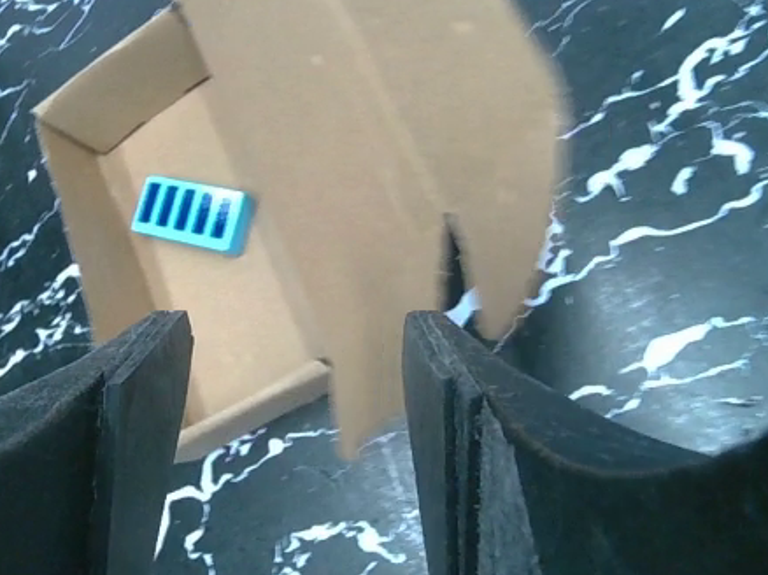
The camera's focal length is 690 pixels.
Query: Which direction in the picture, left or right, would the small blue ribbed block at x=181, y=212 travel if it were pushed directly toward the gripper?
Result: Right
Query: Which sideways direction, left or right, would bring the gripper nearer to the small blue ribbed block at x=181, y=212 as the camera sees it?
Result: Left
